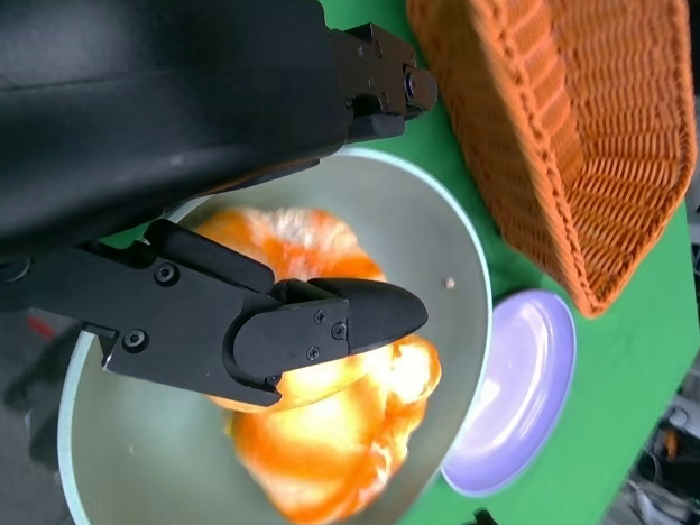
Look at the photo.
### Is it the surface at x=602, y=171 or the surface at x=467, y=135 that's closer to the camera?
The surface at x=467, y=135 is closest.

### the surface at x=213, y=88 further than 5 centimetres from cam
Yes.

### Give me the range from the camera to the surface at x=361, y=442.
Roughly 16.4 centimetres.

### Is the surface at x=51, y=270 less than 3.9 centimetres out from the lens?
No.

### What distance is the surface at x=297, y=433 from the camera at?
Estimated at 15.7 centimetres.

